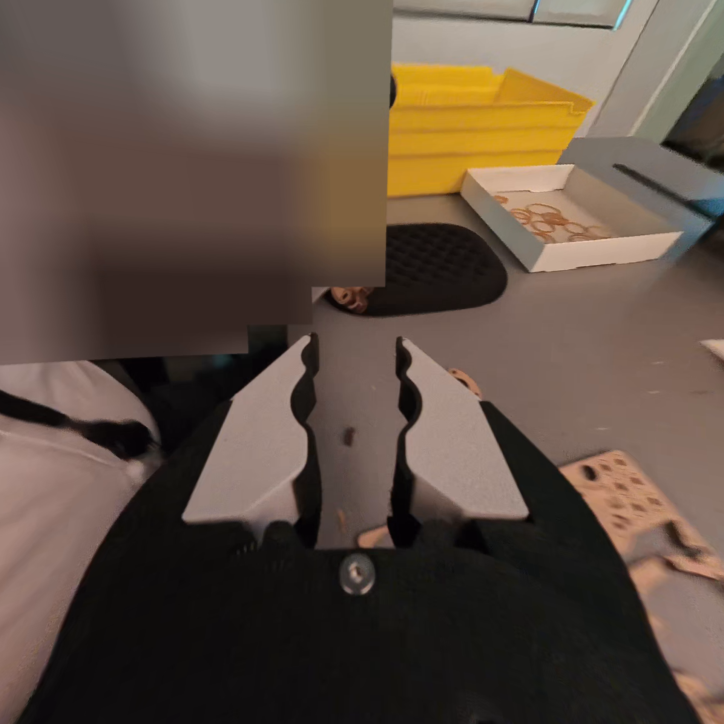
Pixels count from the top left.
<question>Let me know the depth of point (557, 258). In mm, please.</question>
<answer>approximately 313 millimeters</answer>
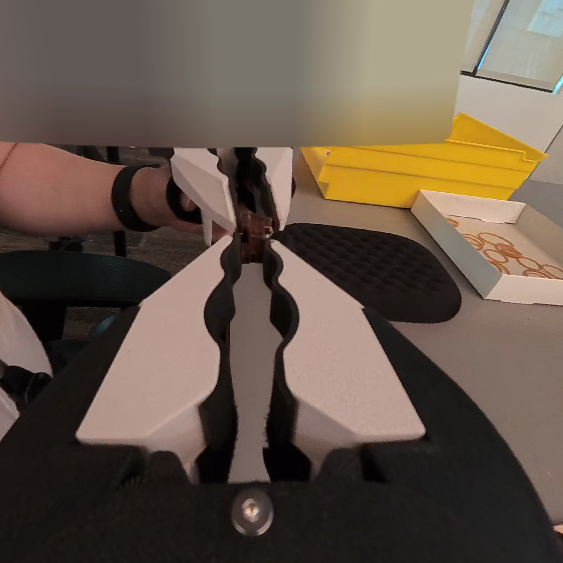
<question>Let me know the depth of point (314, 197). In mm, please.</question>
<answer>approximately 482 millimeters</answer>
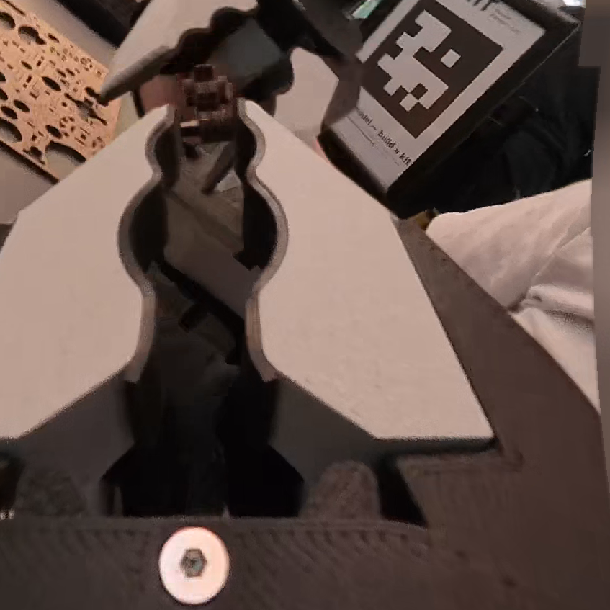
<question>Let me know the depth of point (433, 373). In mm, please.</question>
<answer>approximately 78 millimeters</answer>
